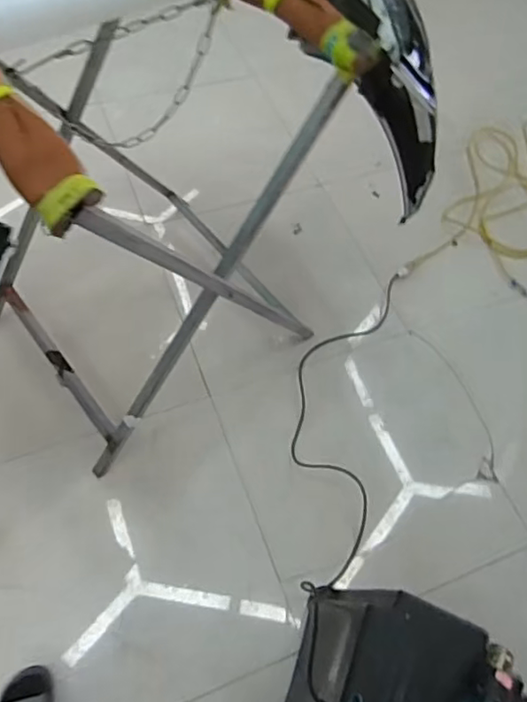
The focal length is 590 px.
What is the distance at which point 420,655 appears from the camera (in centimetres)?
95.4

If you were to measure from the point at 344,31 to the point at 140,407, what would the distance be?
33.01 inches

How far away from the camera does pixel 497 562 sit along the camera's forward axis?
1592 mm

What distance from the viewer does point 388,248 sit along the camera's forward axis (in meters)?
2.01

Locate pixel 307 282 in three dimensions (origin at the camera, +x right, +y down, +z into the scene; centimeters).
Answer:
(13.8, -22.2, 186.1)

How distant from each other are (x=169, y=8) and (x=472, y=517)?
1.41 meters

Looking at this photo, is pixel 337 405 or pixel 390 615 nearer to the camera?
pixel 390 615

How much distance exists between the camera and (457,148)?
6.832 feet

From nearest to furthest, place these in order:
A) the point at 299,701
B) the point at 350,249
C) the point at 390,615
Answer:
1. the point at 390,615
2. the point at 299,701
3. the point at 350,249

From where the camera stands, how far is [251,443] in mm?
1502

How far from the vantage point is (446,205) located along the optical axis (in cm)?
196.5

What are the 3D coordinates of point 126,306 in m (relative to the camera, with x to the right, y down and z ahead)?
(-0.386, -0.130, 1.644)

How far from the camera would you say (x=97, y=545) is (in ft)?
4.60

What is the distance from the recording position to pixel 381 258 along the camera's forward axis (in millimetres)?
2025

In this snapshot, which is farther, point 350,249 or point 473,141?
point 473,141

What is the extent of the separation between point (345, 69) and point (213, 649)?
1207 millimetres

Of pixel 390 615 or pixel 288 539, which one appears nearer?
pixel 390 615

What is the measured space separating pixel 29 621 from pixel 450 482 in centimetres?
108.8

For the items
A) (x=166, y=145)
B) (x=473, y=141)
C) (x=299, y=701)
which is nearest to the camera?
(x=299, y=701)

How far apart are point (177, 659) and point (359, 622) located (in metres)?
0.52

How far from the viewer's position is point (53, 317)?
1.58 metres

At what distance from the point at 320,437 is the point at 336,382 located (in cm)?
15.5

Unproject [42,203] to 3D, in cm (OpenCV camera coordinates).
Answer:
(-25.4, -17.1, 65.6)
